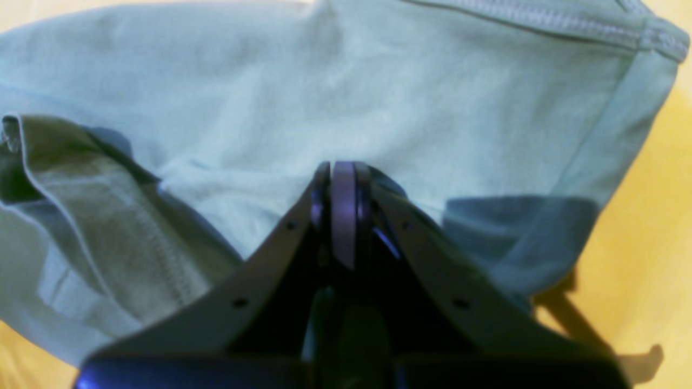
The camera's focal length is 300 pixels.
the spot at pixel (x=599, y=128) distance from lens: 0.104 m
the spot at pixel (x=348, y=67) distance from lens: 0.120 m
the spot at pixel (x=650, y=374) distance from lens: 0.115 m
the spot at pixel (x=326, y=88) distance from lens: 0.123 m
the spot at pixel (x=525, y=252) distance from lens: 0.108 m
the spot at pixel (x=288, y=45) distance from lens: 0.122 m
